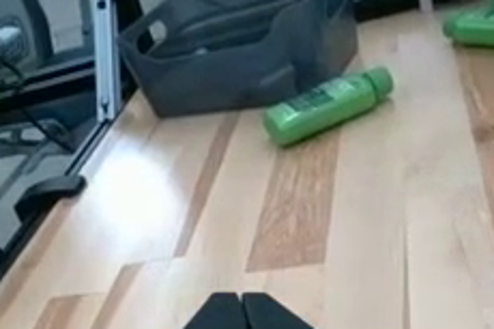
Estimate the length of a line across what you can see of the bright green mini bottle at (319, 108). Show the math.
Physical size ≈ 10.6 cm
Edges: (267, 132), (392, 76)
Apparent size = √((392 − 267)² + (132 − 76)²) = 137 px
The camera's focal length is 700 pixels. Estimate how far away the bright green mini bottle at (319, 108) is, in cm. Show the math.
Depth = focal length × physical size / apparent size = 700 × 10.6 / 137 = 54.2 cm
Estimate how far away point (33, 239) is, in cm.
53.3
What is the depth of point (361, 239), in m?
0.393
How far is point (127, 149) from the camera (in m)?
0.624
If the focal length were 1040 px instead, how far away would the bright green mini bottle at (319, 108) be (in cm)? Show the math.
Depth = focal length × physical size / apparent size = 1040 × 10.6 / 137 = 80.5 cm
